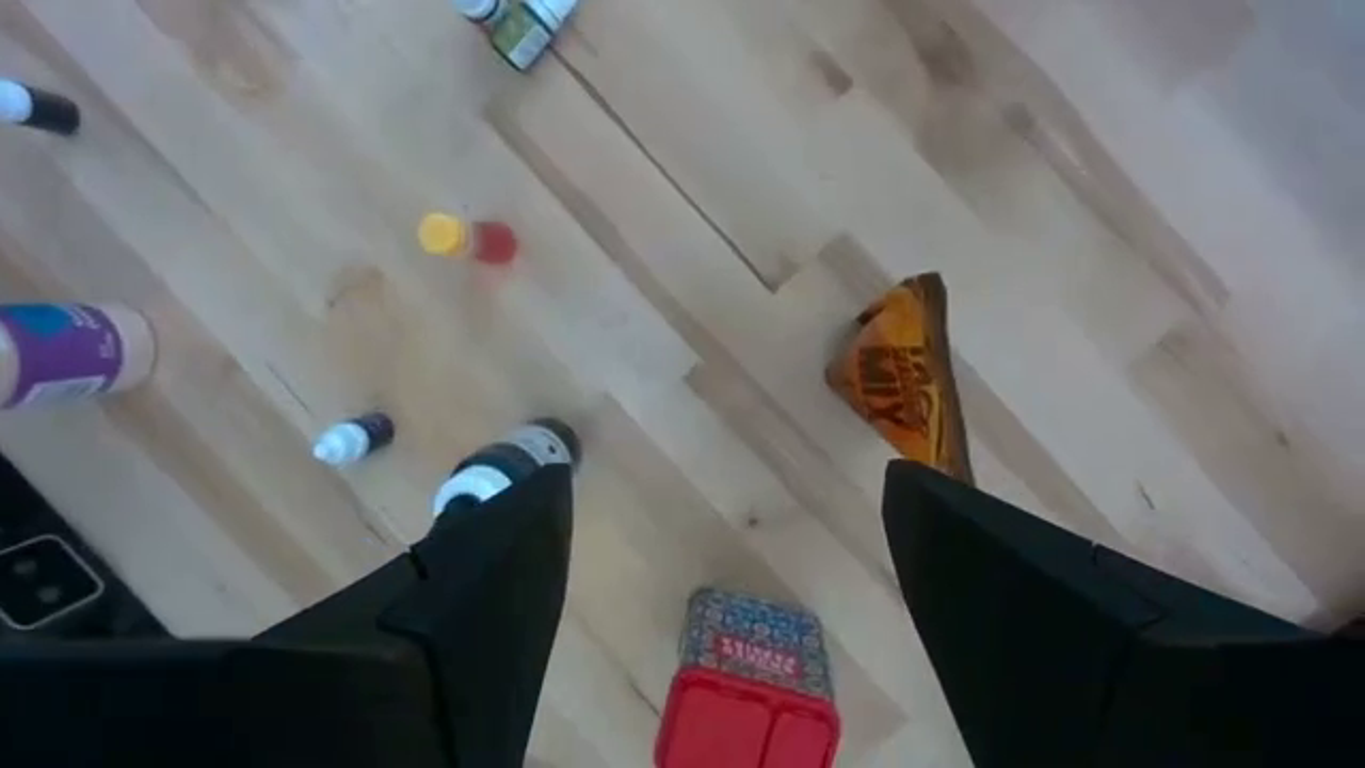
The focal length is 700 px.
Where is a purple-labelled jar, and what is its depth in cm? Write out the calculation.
Pixel: (69, 350)
Edges: (78, 304), (78, 397)
Span in the image = 397 - 304 = 93 px
True span: about 4.4 cm
Distance from the camera = focal length * true span / span in the image = 700 * 4.4 / 93 = 33.1 cm
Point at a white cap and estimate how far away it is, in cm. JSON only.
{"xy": [357, 436], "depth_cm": 31.5}
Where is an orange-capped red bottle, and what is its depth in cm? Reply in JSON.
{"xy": [463, 237], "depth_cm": 27.1}
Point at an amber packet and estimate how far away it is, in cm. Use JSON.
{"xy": [903, 374], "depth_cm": 25.2}
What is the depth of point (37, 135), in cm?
35.0
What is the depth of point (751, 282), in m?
0.316
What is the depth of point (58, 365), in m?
0.305
